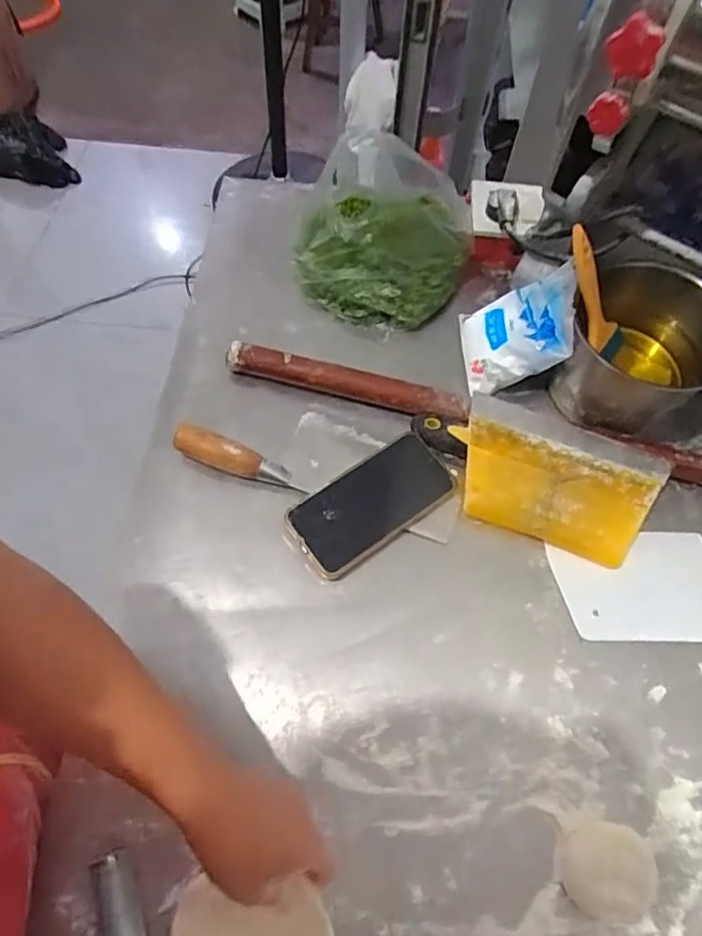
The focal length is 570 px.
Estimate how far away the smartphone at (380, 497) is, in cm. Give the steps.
Opposite edges: (304, 552), (440, 459)
Physical size across the view ~ 15.5 cm
Apparent size = sqrt((440 - 304)**2 + (552 - 459)**2) = 165 px
Depth = focal length * physical size / apparent size = 570 * 15.5 / 165 = 53.5 cm
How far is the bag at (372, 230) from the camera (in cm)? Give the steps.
Opposite edges: (382, 132), (382, 326)
Physical size across the view ~ 21.1 cm
Apparent size = 326 - 132 = 194 px
Depth = focal length * physical size / apparent size = 570 * 21.1 / 194 = 62.0 cm
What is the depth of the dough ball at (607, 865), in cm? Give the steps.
Opposite edges: (608, 821), (608, 923)
Physical size across the view ~ 7.5 cm
Apparent size = 923 - 821 = 102 px
Depth = focal length * physical size / apparent size = 570 * 7.5 / 102 = 41.9 cm
